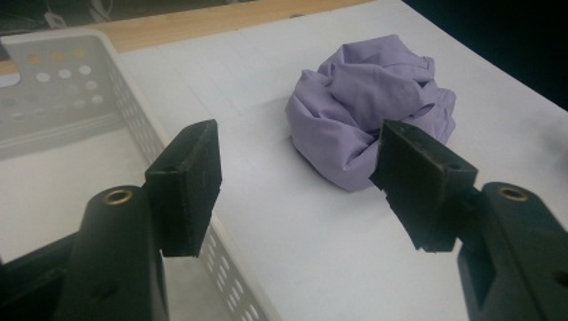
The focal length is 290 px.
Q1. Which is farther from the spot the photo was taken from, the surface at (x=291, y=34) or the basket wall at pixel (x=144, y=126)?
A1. The surface at (x=291, y=34)

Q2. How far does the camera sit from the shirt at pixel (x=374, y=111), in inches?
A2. Approx. 10.1 in

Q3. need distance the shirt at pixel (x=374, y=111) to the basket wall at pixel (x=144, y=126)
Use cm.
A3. Approx. 18.9 cm

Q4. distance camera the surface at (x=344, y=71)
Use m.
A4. Approx. 0.256 m

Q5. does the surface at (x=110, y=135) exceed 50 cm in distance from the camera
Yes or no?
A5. No

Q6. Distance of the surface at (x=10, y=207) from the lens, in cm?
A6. Approx. 22.1 cm

